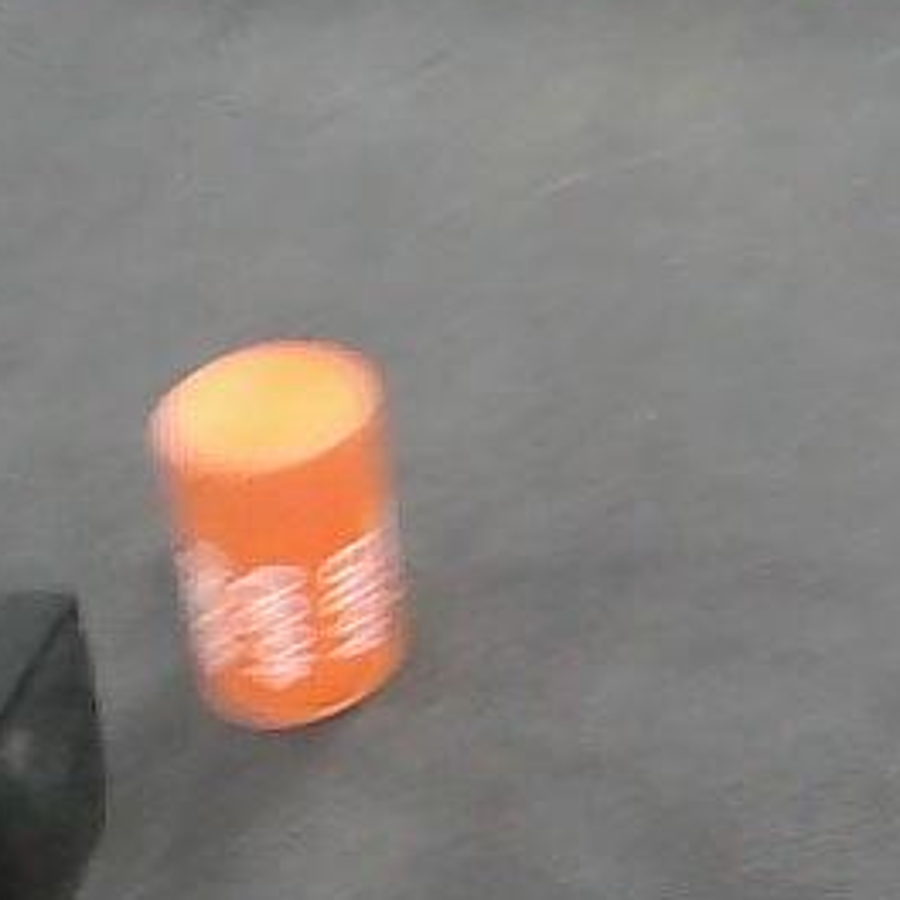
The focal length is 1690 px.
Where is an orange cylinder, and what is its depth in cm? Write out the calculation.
Pixel: (267, 438)
Opposite edges: (256, 350), (323, 719)
Apparent span = sqrt((323 - 256)^2 + (719 - 350)^2) = 375 px
Physical span ≈ 8.9 cm
Depth = focal length * physical span / apparent span = 1690 * 8.9 / 375 = 40.1 cm
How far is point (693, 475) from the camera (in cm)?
48.3
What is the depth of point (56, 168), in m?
0.622
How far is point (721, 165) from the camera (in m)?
0.633
